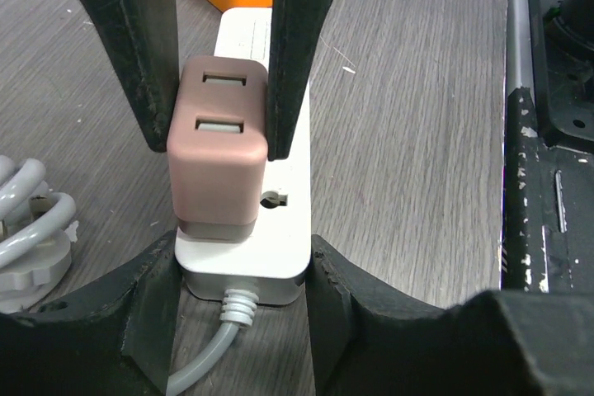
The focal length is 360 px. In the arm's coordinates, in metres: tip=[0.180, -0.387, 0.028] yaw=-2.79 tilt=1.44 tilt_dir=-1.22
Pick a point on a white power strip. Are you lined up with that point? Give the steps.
White power strip: at (258, 264)
Spot straight below the gripper: (241, 243)
Error right in the image ≈ 0.006 m
Error up in the image ≈ -0.019 m
Image right, in the arm's axes = (cos(yaw), sin(yaw)) = (cos(-2.79), sin(-2.79)) = (-0.939, -0.344)
Image up, in the arm's axes = (-sin(yaw), cos(yaw)) = (0.344, -0.939)
Move = error right * image right + error up * image up = 0.006 * (-0.939, -0.344) + (-0.019) * (0.344, -0.939) = (-0.012, 0.016) m
Goal = tip + move = (0.180, -0.387) + (-0.012, 0.016) = (0.168, -0.371) m
Length of the move = sqrt((-0.012)^2 + 0.016^2) = 0.02000 m
Lined up (within 0.02 m)? 0.02000 >= 0.02, so no
